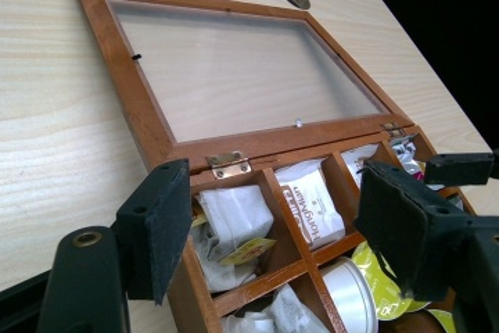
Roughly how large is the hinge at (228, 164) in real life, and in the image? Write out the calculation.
Physical span ~ 2.2 cm
Opposite edges: (212, 168), (248, 160)
Span in pixels = sqrt((248 - 212)**2 + (168 - 160)**2) = 37 px
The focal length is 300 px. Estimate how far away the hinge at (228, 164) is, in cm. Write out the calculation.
Distance = focal length * physical span / span in pixels = 300 * 2.2 / 37 = 17.8 cm
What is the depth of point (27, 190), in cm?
16.6
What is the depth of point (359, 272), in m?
0.182
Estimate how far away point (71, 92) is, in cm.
20.4
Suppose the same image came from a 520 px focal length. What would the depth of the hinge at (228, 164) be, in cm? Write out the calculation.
Distance = focal length * physical span / span in pixels = 520 * 2.2 / 37 = 30.9 cm
